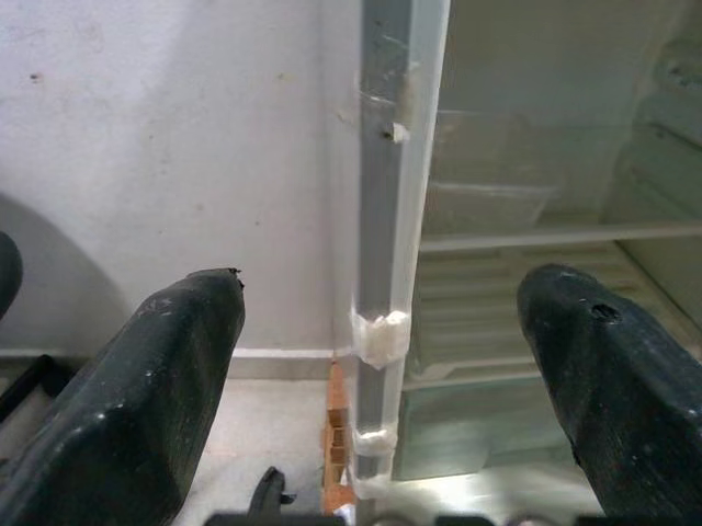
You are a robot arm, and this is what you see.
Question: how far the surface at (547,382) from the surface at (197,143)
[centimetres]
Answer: Straight line: 65.7 cm.

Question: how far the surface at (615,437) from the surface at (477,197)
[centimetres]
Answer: Straight line: 29.7 cm.

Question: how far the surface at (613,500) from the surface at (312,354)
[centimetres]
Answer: Straight line: 89.5 cm.

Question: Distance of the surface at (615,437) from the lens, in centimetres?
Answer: The camera is 6.8 cm from the surface at (615,437).

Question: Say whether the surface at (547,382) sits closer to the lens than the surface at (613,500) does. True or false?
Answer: false

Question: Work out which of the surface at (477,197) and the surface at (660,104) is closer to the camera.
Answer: The surface at (477,197) is in front.

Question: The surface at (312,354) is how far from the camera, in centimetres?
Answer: The camera is 94.2 cm from the surface at (312,354).

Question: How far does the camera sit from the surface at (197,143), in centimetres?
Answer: Depth: 65.4 cm.

